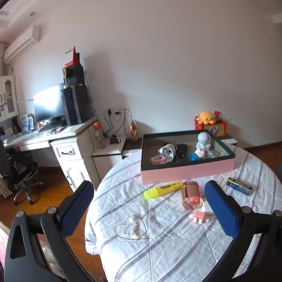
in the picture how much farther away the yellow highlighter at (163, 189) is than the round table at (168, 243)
0.126 metres
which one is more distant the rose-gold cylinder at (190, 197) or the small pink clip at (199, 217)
The rose-gold cylinder
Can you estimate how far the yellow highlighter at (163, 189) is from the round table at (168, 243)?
0.143 metres
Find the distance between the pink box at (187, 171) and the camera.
0.339 metres
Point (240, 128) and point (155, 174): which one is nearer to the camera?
Point (155, 174)
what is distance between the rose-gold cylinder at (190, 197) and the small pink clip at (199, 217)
0.046 metres
